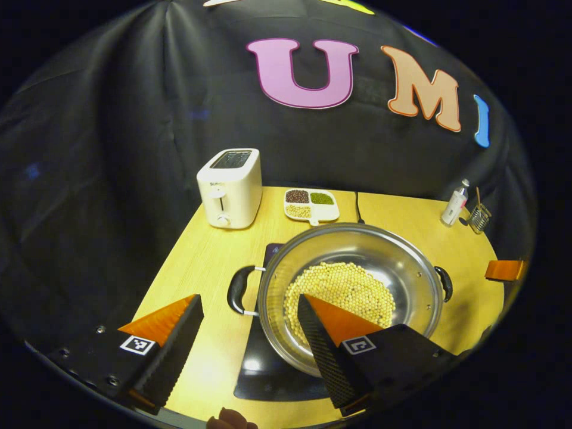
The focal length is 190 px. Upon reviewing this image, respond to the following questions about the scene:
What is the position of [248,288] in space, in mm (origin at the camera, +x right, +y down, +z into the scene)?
(-64, 154, 322)

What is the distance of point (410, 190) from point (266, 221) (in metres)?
0.559

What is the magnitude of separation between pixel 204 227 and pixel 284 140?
1.197 feet

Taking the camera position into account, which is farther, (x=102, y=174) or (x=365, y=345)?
(x=102, y=174)

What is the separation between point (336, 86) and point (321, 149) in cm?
23.0

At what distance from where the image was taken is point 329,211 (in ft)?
1.688

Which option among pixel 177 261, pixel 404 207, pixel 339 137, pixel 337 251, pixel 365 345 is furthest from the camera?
pixel 404 207

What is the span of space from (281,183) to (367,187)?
301 millimetres

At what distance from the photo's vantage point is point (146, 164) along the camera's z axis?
480 mm

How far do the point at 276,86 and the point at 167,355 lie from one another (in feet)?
1.963

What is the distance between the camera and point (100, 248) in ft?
1.082

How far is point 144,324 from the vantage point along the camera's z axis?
66mm

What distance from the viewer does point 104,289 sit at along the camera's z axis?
323mm

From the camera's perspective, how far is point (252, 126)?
506 millimetres

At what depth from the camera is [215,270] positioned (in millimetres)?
351

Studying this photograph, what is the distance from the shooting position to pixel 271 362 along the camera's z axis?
18.8 cm

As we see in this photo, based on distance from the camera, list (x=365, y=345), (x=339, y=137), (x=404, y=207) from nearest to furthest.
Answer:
1. (x=365, y=345)
2. (x=339, y=137)
3. (x=404, y=207)

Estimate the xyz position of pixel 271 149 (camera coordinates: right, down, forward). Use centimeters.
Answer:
(-3.9, -22.6, 55.5)

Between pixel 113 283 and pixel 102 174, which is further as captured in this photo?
pixel 113 283

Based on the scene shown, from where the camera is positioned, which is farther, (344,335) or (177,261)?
(177,261)

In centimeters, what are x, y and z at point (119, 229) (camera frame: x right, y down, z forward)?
(-49.6, 4.9, 41.0)

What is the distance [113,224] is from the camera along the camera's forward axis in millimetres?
385

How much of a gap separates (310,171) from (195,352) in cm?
60.6
